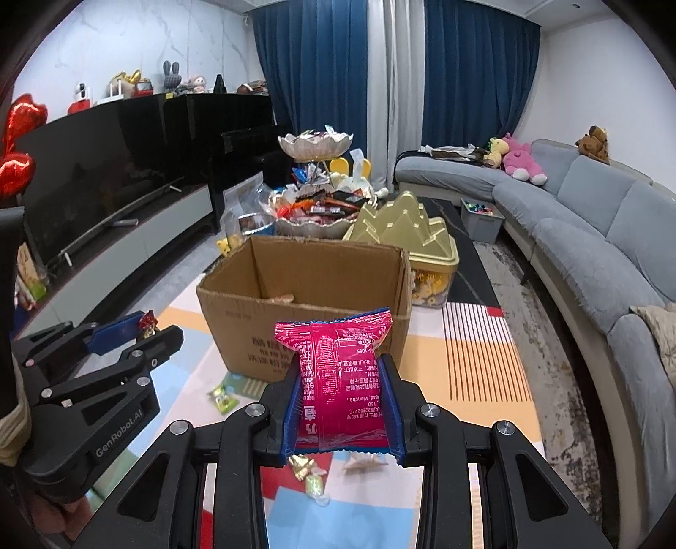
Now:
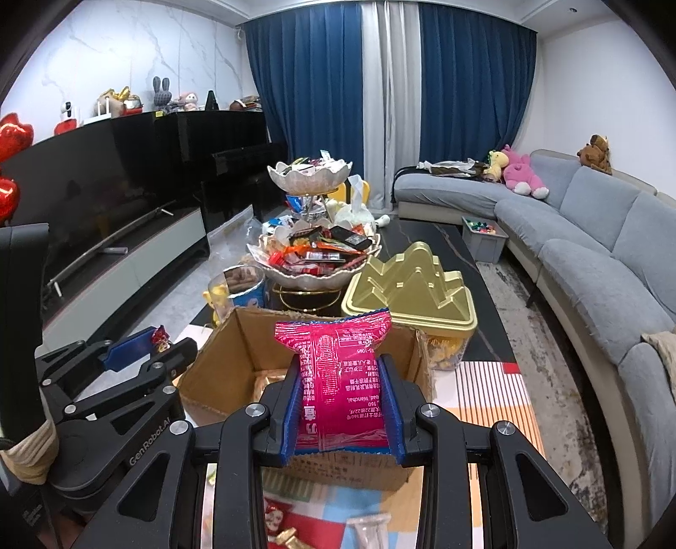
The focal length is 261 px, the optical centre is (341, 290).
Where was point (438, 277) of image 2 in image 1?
[422, 219]
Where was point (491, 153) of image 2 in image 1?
[492, 140]
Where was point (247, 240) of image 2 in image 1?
[257, 200]
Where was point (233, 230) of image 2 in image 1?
[245, 192]
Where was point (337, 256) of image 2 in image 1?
[338, 209]
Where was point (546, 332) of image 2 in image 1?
[539, 307]
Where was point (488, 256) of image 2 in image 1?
[484, 236]
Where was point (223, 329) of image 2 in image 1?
[238, 252]
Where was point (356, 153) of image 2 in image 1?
[359, 134]
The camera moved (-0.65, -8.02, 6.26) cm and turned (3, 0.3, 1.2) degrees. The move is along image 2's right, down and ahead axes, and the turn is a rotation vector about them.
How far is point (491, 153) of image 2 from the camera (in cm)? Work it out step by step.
Match in image 1: (492, 140)
Lens distortion: too large to triangulate
Estimated depth ≈ 190.2 cm
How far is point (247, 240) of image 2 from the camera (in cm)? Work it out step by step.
Match in image 1: (257, 200)
Lens distortion: too large to triangulate
Estimated depth ≈ 59.5 cm
